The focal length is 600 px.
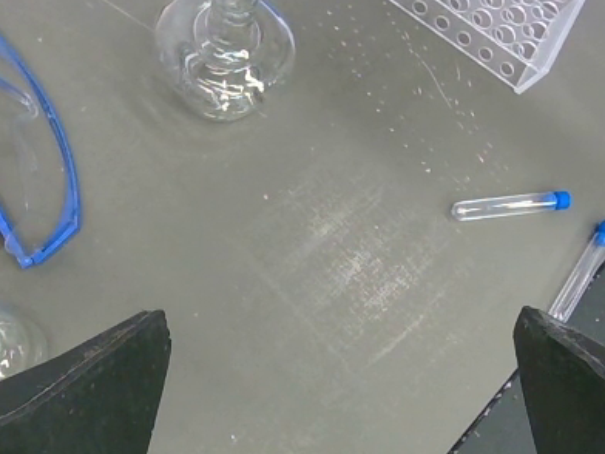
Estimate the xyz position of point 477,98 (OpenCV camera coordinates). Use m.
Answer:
(0.124, -0.091, 0.423)

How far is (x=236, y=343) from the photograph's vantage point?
0.351 metres

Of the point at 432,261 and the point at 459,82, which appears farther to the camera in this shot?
the point at 459,82

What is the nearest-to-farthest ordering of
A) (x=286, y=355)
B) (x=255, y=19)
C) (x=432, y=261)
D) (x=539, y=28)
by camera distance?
1. (x=255, y=19)
2. (x=286, y=355)
3. (x=432, y=261)
4. (x=539, y=28)

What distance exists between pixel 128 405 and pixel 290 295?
0.793ft

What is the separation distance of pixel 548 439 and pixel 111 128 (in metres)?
0.310

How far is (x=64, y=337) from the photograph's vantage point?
1.090 feet

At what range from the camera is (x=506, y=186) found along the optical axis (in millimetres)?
412

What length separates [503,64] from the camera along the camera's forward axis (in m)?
0.433

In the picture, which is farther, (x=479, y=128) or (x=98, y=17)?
(x=479, y=128)

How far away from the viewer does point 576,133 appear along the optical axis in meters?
0.435

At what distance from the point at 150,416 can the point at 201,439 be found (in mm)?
213

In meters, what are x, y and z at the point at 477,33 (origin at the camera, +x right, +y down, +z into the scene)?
(0.127, -0.140, 0.434)

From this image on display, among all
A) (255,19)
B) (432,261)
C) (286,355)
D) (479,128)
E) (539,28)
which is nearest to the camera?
(255,19)

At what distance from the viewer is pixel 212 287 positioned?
35.5cm

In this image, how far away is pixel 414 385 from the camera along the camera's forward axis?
0.367 metres

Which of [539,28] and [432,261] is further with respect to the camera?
[539,28]

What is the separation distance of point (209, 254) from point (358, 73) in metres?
0.158

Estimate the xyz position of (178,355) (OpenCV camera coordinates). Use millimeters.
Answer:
(-70, 73, 343)

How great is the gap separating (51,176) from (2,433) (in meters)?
0.294

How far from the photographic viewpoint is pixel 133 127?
1.202 feet

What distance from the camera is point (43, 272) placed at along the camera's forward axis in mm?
338

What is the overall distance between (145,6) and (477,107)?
0.230m
